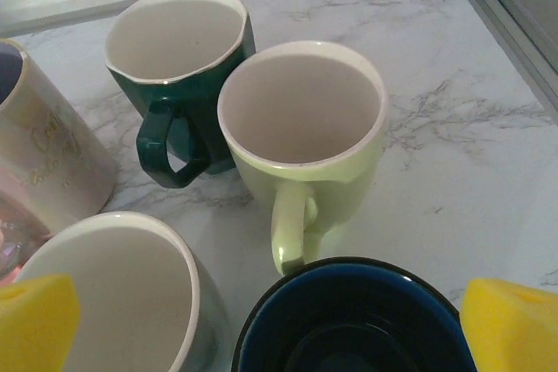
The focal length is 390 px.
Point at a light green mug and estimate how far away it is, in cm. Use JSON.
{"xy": [302, 132], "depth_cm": 24.9}
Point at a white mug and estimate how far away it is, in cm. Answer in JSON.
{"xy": [112, 303], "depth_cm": 19.9}
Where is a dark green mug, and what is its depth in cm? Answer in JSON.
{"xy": [182, 52], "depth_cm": 25.4}
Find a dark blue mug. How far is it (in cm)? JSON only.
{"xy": [347, 333], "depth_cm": 21.3}
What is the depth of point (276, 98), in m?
0.226
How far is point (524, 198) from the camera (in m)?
0.250
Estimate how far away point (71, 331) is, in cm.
9.3
